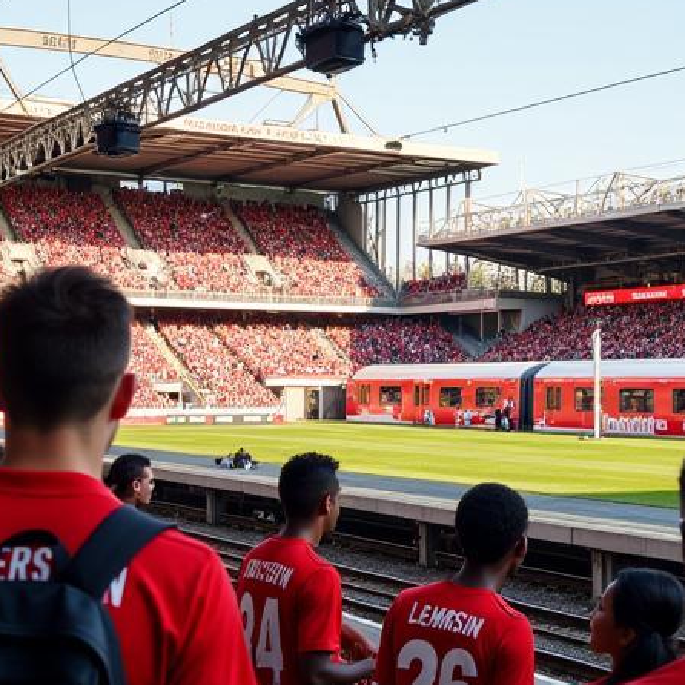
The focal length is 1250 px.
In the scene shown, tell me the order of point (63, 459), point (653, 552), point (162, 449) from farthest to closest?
point (162, 449) > point (653, 552) > point (63, 459)

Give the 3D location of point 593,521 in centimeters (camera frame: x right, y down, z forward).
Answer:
(339, 243, 1658)

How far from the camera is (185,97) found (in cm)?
2225

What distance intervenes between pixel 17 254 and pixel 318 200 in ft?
54.7

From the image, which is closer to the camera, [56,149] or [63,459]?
[63,459]

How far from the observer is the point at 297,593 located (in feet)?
15.1

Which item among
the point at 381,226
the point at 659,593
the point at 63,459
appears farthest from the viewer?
the point at 381,226

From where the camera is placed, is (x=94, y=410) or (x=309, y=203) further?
(x=309, y=203)

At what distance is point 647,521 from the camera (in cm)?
1668

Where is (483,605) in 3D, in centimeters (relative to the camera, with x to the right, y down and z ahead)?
(44, 83, 391)

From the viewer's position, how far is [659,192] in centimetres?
4614

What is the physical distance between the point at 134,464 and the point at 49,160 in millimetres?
19387

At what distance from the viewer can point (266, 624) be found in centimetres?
467

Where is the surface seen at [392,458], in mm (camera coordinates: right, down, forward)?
(1221, 2793, 30056)

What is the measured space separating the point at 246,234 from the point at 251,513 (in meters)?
38.9

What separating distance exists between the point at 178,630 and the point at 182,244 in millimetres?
60909

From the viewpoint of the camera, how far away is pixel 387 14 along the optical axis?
1483 centimetres

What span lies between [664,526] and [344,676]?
1250cm

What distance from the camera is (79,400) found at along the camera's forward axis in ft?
7.90

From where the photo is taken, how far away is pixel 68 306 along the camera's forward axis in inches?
95.7

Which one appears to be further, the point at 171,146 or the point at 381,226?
the point at 381,226

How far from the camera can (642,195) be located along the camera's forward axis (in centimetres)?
4714

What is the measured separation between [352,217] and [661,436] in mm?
34588
